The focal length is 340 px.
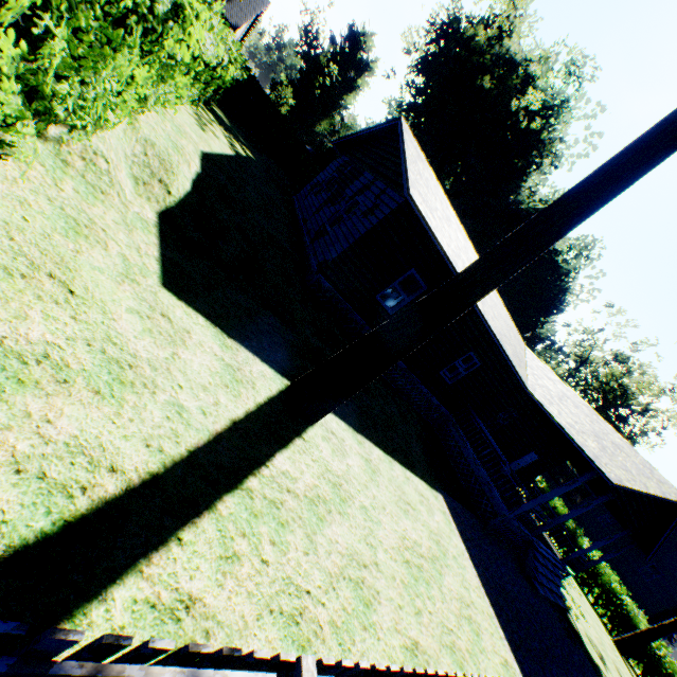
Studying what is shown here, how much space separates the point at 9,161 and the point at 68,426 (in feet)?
12.4

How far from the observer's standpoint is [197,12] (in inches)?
186

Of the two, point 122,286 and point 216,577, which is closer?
point 216,577

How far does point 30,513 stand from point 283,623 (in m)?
2.58

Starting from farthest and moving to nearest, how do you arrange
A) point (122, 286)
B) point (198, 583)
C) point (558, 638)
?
1. point (558, 638)
2. point (122, 286)
3. point (198, 583)

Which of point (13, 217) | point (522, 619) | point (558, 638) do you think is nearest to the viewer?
point (13, 217)

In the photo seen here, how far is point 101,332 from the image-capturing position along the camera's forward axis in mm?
3862

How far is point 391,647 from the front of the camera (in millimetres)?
4592

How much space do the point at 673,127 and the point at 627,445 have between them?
1528 centimetres

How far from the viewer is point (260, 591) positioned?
3498 millimetres

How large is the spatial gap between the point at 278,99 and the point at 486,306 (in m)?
39.9

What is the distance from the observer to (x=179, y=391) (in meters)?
4.29

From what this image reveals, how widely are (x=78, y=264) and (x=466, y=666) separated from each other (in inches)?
342

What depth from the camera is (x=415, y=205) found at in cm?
890

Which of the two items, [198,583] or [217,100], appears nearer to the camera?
[198,583]

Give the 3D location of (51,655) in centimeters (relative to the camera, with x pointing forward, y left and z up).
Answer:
(129, 109, -120)

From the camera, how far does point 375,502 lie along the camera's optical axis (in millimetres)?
6805

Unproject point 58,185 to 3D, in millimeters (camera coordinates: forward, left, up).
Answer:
(4807, 3964, 2163)

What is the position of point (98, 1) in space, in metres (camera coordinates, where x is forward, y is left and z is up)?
(3.44, 2.44, 3.42)

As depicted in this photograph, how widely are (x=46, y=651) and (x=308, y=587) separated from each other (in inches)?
134

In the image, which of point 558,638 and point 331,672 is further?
point 558,638

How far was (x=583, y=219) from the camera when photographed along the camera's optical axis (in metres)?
5.41

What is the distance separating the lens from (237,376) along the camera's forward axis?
5555mm
